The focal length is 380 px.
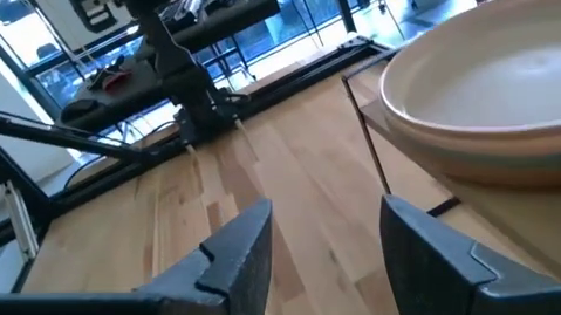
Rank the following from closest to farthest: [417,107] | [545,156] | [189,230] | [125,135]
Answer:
[545,156]
[417,107]
[189,230]
[125,135]

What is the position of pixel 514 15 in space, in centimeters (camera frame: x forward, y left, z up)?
(28.8, -18.4, 11.1)

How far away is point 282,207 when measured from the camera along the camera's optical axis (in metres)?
0.503

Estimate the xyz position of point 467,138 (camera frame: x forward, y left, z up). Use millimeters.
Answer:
(185, -93, 9)

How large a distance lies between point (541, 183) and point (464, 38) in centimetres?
16.6

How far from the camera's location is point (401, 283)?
0.088m

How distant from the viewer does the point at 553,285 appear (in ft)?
0.195

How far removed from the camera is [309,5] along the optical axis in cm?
344.8

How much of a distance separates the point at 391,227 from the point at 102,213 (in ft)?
2.316

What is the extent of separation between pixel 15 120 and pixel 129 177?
0.725 feet

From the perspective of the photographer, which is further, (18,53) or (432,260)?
(18,53)

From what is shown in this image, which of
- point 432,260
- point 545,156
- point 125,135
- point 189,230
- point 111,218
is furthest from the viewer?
point 125,135

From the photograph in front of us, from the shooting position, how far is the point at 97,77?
1242mm

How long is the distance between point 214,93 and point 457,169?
2.090 ft

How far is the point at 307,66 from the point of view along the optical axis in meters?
0.828

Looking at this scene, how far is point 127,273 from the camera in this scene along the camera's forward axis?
0.525 metres

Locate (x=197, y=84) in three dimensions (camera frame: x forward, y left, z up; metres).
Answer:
(0.725, 0.158, 0.139)

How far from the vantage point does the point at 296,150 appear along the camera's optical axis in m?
0.605

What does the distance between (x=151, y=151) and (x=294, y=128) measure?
1.011 feet

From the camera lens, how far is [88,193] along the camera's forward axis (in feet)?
2.502

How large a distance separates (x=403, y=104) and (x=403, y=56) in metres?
0.041

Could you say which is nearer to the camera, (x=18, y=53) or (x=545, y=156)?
(x=545, y=156)
